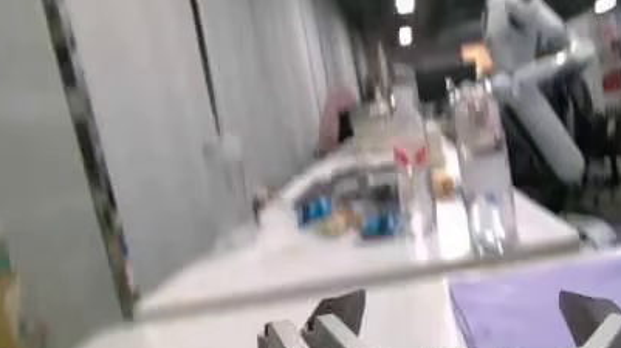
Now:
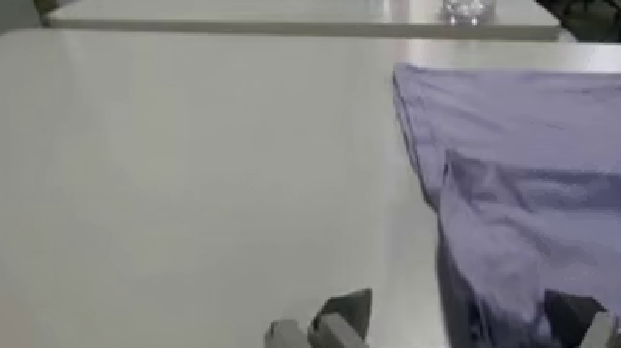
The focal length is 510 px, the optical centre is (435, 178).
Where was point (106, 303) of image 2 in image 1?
out of view
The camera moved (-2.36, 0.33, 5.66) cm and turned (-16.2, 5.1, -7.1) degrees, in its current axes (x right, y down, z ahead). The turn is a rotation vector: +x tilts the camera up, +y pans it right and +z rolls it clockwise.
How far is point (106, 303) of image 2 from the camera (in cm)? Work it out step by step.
In image 1: out of view, so can't triangulate
Depth by eye ~ 22.2 cm
